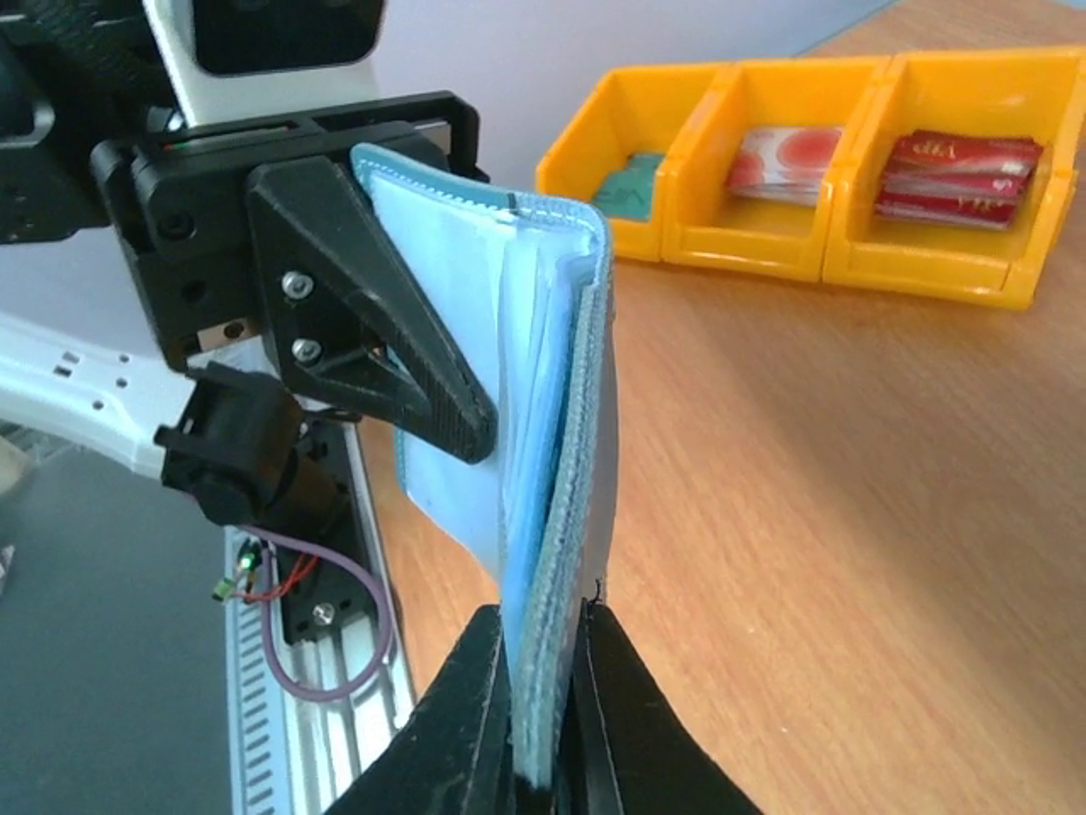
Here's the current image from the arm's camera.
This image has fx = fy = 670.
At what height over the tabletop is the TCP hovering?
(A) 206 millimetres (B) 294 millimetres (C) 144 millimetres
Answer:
(B) 294 millimetres
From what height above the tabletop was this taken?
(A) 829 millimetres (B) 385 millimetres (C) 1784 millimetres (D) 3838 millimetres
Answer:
(B) 385 millimetres
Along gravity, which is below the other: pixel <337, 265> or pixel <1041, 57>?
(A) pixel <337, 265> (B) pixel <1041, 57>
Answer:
(B) pixel <1041, 57>
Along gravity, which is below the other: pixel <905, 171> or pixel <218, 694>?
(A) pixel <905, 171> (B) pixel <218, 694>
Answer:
(B) pixel <218, 694>
